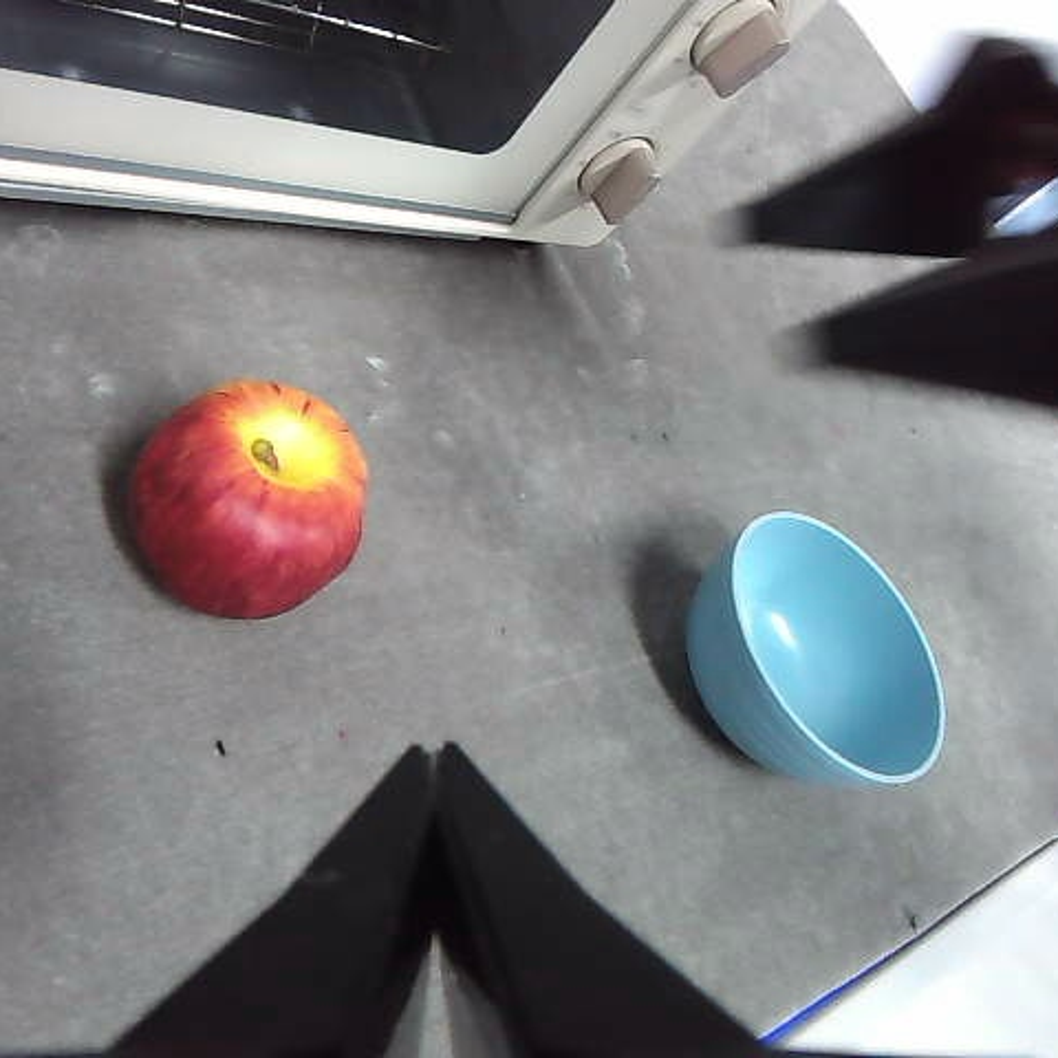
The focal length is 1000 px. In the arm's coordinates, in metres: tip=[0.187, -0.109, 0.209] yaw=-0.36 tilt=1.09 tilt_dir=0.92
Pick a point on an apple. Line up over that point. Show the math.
Apple: pixel (250, 501)
Where the gripper would land: (83, 1057)
Offset right in the picture ≈ 0.004 m
Offset up in the picture ≈ 0.135 m
Picture right, in the arm's axes = (cos(yaw), sin(yaw)) = (cos(-0.36), sin(-0.36)) = (0.936, -0.352)
Picture up, in the arm's axes = (-sin(yaw), cos(yaw)) = (0.352, 0.936)
Move = offset right × picture right + offset up × picture up = 0.004 × (0.936, -0.352) + 0.135 × (0.352, 0.936) = (0.051, 0.125) m
Target = tip + move = (0.187, -0.109) + (0.051, 0.125) = (0.238, 0.016) m
Distance to move = √(0.051² + 0.125²) = 0.135 m
Lined up to begin with (within 0.02 m)? 0.135 ≥ 0.02, so no
